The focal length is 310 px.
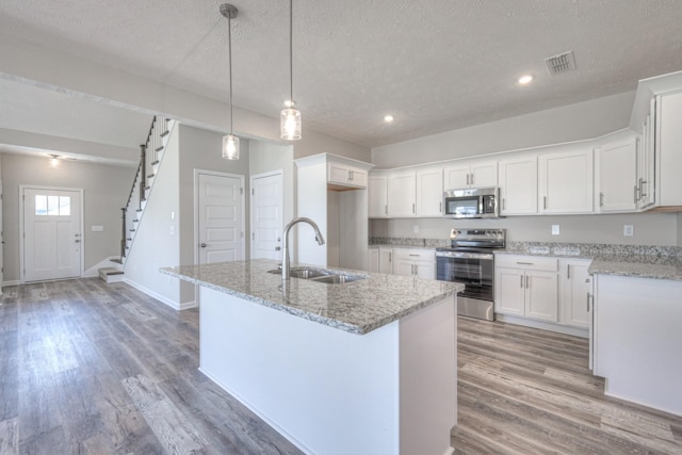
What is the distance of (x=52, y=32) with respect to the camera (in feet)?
7.51

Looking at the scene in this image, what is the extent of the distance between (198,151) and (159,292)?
236 centimetres

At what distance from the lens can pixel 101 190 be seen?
730 cm

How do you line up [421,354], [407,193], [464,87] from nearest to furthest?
[421,354], [464,87], [407,193]

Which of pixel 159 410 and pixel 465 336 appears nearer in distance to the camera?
pixel 159 410

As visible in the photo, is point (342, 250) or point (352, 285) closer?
point (352, 285)

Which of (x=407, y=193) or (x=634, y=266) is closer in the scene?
(x=634, y=266)

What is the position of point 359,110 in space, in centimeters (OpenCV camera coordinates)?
(23, -147, 389)

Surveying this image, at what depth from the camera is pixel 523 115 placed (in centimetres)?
407

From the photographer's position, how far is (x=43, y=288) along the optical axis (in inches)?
235

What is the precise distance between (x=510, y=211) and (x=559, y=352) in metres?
1.71

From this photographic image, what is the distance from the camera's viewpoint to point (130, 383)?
2461 millimetres

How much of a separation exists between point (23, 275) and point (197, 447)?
7.35m

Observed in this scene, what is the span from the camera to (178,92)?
10.6 ft

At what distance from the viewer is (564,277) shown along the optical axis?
11.1 feet

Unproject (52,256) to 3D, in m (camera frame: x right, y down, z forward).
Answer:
(-6.24, 0.62, 6.70)

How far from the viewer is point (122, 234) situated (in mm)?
7551

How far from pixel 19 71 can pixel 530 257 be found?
5057mm

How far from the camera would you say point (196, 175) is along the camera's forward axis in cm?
462

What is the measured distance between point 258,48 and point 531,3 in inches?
77.6

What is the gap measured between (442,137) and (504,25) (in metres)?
2.68

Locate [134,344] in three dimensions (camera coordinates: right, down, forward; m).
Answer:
(-2.16, 1.23, 3.24)

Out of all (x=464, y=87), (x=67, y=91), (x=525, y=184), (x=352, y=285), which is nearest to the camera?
(x=352, y=285)
